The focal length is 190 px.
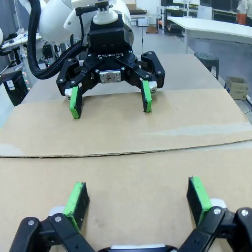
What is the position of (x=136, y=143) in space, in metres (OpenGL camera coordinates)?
(0.011, -0.019, -0.211)

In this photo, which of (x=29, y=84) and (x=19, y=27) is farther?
(x=19, y=27)

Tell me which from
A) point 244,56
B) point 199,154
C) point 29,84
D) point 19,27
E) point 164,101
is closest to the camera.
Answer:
point 199,154

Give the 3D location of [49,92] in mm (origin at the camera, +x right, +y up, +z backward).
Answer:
(-231, 101, -534)

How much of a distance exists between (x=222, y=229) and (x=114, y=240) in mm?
81

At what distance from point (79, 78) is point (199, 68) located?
0.486 m

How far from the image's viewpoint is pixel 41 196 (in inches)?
5.54

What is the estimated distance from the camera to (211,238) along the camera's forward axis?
0.074 meters

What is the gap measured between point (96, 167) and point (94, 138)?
6.1cm

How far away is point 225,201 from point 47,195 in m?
0.151

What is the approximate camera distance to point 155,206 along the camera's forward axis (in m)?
0.140

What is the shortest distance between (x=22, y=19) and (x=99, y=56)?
4975 millimetres

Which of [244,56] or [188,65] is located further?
[244,56]

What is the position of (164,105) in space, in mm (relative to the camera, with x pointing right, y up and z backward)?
(54, 29, -263)

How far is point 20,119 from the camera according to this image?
8.93 inches

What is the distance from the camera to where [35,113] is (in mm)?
251

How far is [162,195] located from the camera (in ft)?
0.488

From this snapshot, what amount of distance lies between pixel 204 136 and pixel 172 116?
0.052m

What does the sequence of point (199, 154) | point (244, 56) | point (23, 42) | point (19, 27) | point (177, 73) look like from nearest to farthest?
1. point (199, 154)
2. point (177, 73)
3. point (23, 42)
4. point (244, 56)
5. point (19, 27)

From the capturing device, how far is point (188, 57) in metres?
0.682

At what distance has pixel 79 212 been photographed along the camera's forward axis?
0.112m

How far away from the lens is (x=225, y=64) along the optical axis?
261.0cm
